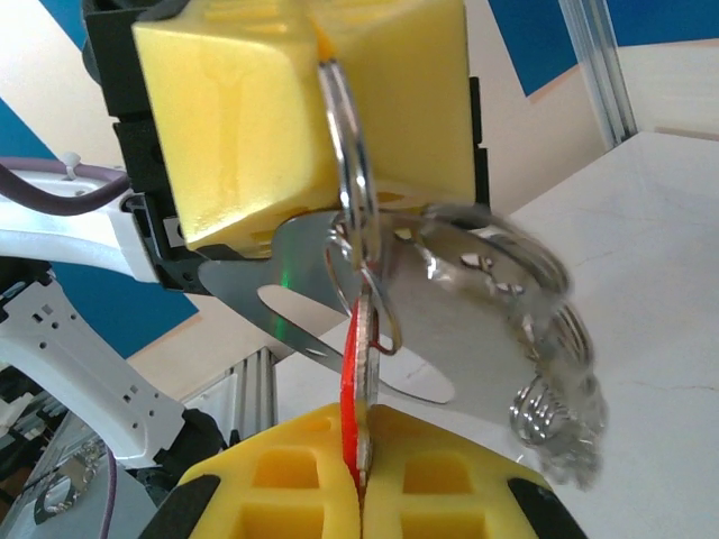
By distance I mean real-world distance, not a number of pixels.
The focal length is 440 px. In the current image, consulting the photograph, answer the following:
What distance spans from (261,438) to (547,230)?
2.058ft

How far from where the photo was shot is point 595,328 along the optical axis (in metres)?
0.45

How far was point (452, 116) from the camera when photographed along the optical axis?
0.201 ft

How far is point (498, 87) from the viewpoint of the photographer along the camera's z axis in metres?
0.69

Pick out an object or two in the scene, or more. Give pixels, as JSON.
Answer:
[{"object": "flat silver plate", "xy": [287, 309]}]

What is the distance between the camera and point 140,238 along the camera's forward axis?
0.24 m

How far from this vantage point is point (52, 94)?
58.7cm

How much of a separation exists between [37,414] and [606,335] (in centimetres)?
126.9

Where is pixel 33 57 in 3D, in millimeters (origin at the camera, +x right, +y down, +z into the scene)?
(-421, -275, 568)

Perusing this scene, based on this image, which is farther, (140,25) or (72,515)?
(72,515)

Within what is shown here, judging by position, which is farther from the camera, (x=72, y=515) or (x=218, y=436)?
(x=72, y=515)

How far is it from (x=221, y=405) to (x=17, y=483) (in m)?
1.17

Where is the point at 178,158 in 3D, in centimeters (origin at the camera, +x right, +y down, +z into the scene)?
(-2.5, -1.6, 6.2)

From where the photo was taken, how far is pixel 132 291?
2.317 feet

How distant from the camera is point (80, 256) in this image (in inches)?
10.41

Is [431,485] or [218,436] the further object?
[218,436]

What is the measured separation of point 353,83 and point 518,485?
5.7 cm

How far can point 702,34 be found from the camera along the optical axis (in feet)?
1.76
